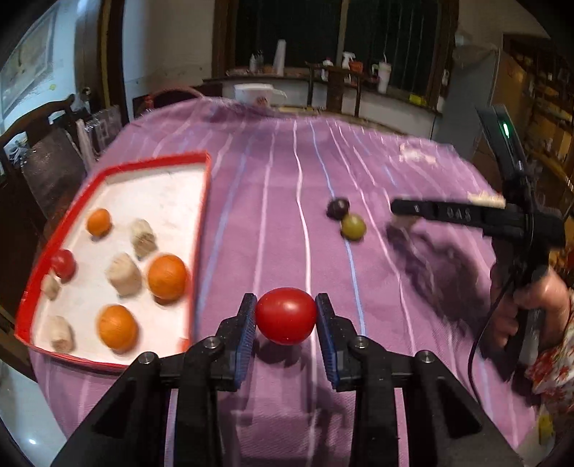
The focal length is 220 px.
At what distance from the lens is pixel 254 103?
0.490 m

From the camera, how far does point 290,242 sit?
0.219m

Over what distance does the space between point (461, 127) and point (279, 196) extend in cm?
173.0

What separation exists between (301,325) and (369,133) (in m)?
0.609

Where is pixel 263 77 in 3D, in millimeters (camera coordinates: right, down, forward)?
(-173, -1144, 1340)

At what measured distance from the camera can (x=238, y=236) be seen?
0.716 ft

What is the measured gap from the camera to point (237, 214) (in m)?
0.243

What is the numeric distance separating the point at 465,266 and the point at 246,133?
1.537 ft

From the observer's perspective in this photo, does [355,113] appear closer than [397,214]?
No

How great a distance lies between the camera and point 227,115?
478mm

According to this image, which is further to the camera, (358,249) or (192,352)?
(358,249)

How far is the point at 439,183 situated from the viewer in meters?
0.367

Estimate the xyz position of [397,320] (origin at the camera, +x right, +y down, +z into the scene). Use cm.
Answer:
(9.3, 7.2, 16.0)

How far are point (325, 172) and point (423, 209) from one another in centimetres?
19.8

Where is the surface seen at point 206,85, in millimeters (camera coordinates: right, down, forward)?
(-594, -1114, 1322)

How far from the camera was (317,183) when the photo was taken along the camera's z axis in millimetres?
307

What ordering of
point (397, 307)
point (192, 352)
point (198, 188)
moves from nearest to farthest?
1. point (192, 352)
2. point (397, 307)
3. point (198, 188)

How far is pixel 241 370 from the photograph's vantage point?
7.0 cm

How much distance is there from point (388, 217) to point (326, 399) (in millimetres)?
225

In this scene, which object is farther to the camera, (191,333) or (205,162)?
(205,162)

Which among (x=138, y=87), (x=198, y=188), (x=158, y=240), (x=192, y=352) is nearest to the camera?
(x=192, y=352)

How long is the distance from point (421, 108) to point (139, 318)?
2096 millimetres

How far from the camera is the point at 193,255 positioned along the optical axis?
0.532ft
